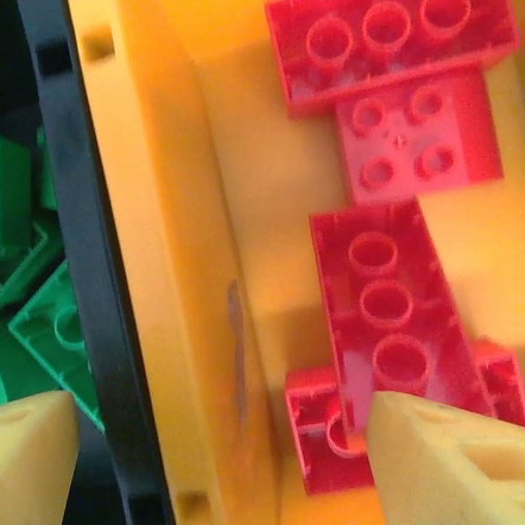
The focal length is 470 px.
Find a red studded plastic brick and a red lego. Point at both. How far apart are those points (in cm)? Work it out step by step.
Red studded plastic brick: pixel (432, 14), depth ≈ 12.8 cm
Red lego: pixel (398, 337), depth ≈ 12.0 cm
Gap in the image plane ≈ 8.9 cm
Depth gap = 12.8 - 12.0 = 0.8 cm
Total distance = sqrt(gap in the image plane^2 + depth gap^2) = sqrt(8.9^2 + 0.8^2) = 8.9 cm
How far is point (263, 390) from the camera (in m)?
0.15
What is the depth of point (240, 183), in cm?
15.6
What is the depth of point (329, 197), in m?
0.15
